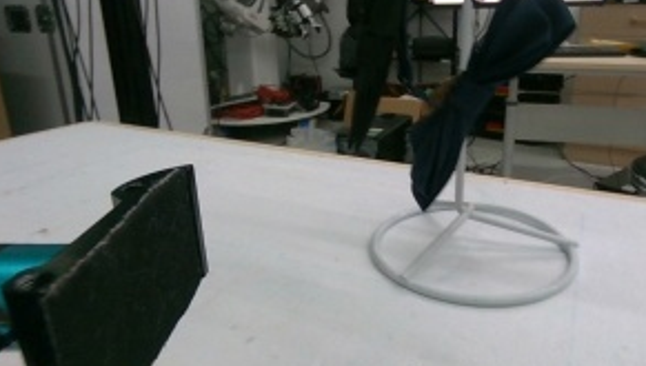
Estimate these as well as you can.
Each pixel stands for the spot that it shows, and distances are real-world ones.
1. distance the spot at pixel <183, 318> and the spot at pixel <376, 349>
107 millimeters.
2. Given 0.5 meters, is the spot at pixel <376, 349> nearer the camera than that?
Yes.
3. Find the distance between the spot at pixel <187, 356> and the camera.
246 millimeters.
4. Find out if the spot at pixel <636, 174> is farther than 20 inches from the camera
Yes.
